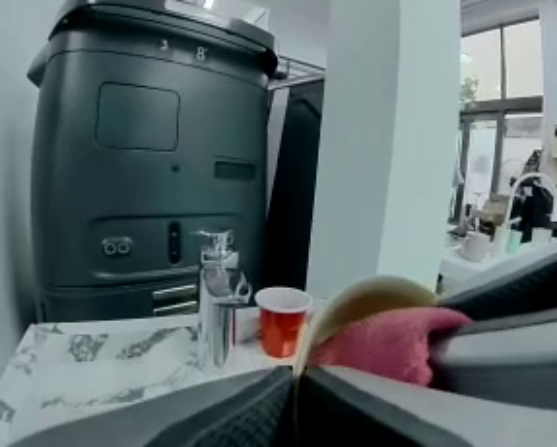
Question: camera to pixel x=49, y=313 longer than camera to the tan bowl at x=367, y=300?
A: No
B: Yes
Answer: B: Yes

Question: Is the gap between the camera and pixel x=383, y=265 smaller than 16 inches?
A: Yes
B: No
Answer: B: No

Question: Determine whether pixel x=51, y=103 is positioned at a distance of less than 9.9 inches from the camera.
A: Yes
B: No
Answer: B: No

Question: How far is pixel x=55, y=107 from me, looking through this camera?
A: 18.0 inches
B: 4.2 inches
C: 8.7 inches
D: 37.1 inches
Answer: A: 18.0 inches

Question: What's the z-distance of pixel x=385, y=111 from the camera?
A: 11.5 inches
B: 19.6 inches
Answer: B: 19.6 inches

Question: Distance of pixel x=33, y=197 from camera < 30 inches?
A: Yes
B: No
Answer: A: Yes

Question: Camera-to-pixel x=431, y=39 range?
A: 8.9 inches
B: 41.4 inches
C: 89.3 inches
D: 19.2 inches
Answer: D: 19.2 inches

